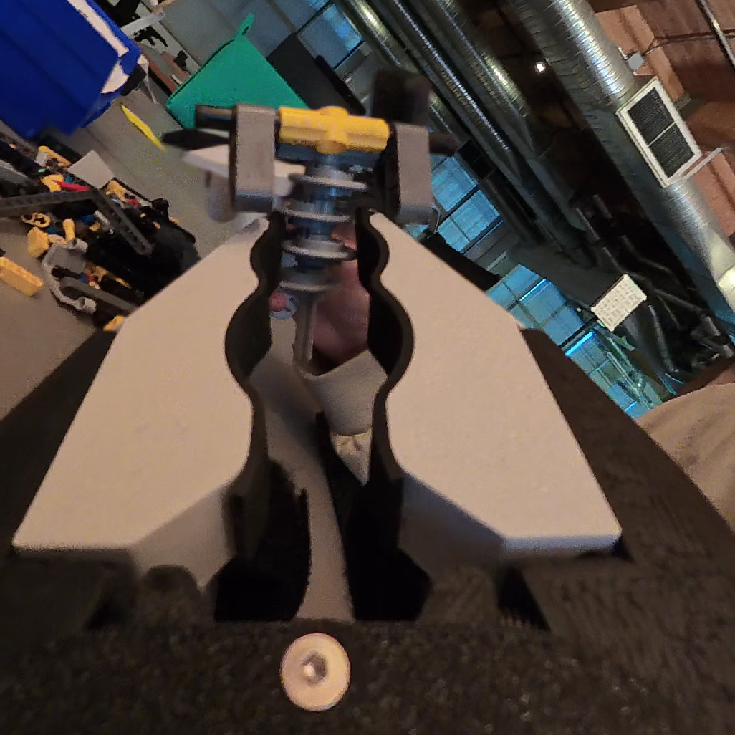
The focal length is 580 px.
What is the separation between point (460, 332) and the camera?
0.314 ft

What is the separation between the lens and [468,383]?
87 millimetres

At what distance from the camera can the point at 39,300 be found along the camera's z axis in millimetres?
279

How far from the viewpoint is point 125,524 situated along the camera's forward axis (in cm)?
6.8

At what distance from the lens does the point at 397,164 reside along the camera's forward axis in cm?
12.2

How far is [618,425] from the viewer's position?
0.272 feet

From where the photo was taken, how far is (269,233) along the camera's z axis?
0.389 ft

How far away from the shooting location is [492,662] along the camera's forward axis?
57mm

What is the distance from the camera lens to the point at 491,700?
2.14 inches
